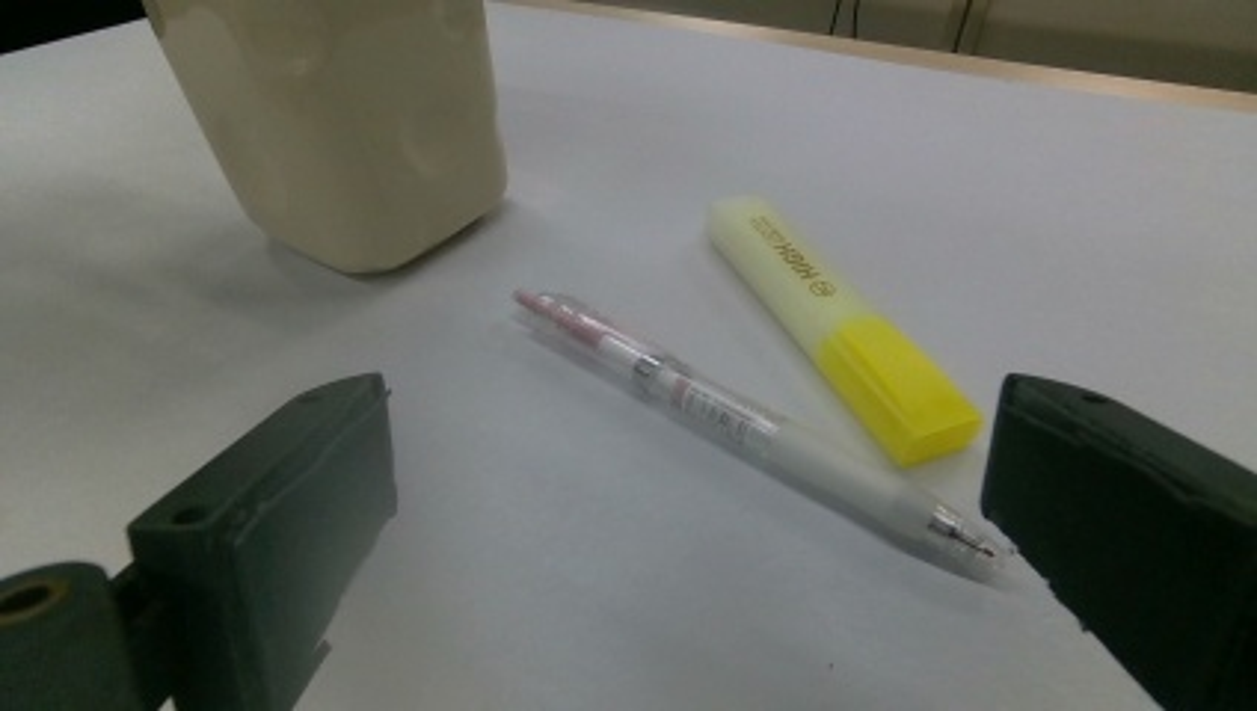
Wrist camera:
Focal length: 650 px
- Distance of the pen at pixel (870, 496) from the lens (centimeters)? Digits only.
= 14.6
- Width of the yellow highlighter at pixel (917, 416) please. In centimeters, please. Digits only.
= 2.2
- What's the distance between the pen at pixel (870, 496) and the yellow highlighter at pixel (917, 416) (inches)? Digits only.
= 1.0
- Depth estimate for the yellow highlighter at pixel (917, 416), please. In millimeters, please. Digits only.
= 155
